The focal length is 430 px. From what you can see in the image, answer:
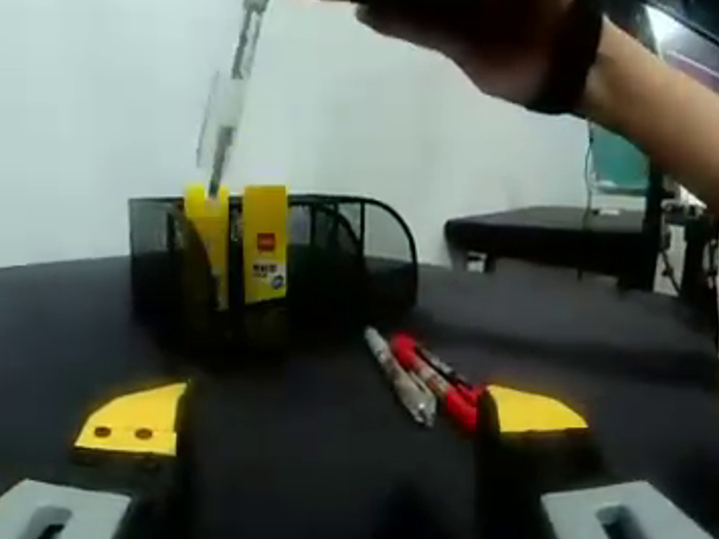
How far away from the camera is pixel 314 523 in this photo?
133 millimetres

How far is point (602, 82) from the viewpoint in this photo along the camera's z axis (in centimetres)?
19.0

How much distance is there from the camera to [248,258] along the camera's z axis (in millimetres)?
274

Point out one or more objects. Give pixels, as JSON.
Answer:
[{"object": "clear pen", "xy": [231, 84]}, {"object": "black mesh holder", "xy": [314, 246]}]

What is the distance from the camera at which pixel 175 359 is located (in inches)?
10.24

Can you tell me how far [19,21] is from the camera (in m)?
0.346

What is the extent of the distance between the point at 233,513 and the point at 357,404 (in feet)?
0.336

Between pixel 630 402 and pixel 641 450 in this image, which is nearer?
pixel 641 450

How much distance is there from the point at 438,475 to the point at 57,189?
549 mm

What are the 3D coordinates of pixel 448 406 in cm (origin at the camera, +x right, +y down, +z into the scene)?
(4.7, 7.2, 21.3)

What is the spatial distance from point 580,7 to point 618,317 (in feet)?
0.945

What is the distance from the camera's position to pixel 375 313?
38.3cm

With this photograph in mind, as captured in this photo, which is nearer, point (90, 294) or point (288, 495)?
point (288, 495)

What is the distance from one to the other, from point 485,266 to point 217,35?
97.9 centimetres

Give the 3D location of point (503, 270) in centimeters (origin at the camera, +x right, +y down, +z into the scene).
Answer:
(42.7, 1.2, 123.1)

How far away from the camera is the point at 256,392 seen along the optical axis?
9.07 inches

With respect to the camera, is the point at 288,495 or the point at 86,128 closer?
the point at 288,495

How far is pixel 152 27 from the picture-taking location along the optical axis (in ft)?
1.654
